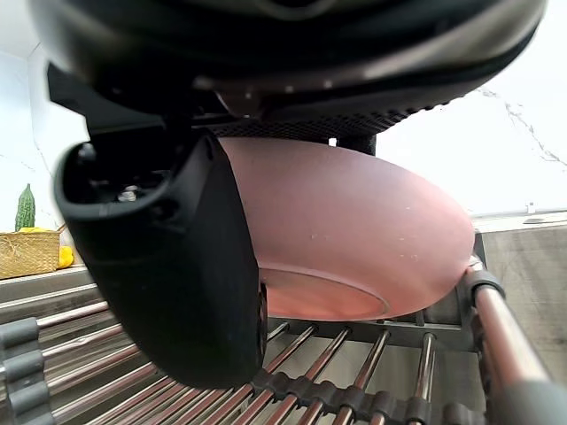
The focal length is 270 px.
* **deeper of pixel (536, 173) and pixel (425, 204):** pixel (536, 173)
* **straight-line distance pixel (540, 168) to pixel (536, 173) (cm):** 0.7
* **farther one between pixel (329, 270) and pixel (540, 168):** pixel (540, 168)
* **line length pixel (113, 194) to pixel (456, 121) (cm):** 37.1
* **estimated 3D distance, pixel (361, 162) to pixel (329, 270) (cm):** 4.0
